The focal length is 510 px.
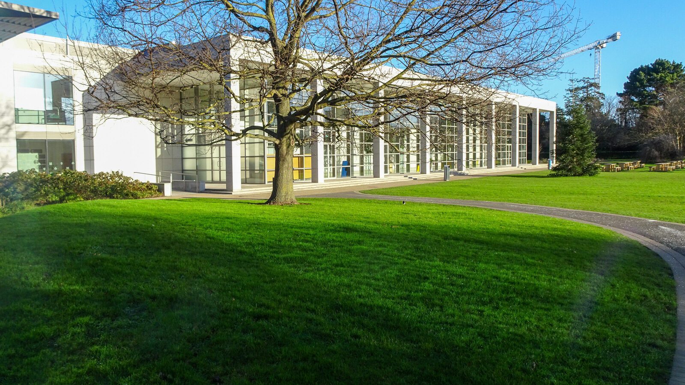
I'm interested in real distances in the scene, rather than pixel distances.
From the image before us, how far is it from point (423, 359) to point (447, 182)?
94.7 feet

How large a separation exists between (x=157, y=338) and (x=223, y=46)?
8.63 metres

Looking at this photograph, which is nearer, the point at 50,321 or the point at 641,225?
the point at 50,321

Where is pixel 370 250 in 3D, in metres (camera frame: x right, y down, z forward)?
(0.44, 0.91, 8.09)

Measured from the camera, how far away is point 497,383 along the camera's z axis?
3.88 metres

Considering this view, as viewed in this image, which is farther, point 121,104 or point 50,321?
point 121,104

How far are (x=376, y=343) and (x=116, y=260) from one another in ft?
13.1

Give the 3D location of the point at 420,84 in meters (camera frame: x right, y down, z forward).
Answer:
(1.80, -2.51, 11.82)

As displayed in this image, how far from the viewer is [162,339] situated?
4.48 meters

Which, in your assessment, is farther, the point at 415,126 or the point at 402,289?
the point at 415,126

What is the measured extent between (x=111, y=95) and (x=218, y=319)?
14162mm

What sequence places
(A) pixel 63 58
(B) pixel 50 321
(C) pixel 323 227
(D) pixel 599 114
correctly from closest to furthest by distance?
(B) pixel 50 321, (C) pixel 323 227, (A) pixel 63 58, (D) pixel 599 114

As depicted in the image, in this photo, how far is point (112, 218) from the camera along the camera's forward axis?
10.4 meters

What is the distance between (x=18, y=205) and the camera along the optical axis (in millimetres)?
13625

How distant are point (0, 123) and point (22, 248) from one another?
1729 cm

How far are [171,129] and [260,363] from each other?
2968cm

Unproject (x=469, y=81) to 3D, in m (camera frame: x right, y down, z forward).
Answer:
(2.54, -2.22, 10.22)

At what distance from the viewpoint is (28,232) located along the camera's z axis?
871 cm

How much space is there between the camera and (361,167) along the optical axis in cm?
3834

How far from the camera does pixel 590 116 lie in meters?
76.6

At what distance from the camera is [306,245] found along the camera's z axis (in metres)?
8.23

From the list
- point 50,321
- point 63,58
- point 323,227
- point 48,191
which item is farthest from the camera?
point 63,58

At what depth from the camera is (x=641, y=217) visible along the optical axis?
1469cm
